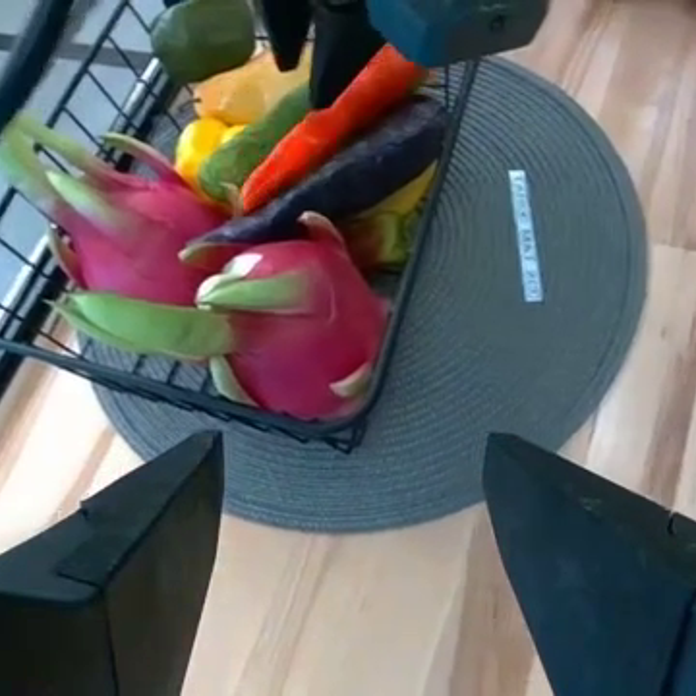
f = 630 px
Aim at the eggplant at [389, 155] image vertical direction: up
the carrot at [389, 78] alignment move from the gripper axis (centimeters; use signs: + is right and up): (+3.1, +8.0)
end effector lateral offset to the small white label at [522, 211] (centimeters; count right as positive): +12.2
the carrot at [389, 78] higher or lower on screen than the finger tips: higher
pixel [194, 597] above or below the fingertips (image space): below
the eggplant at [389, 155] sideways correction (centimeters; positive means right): +3.1
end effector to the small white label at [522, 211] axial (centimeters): 30.0
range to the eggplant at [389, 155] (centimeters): 32.6
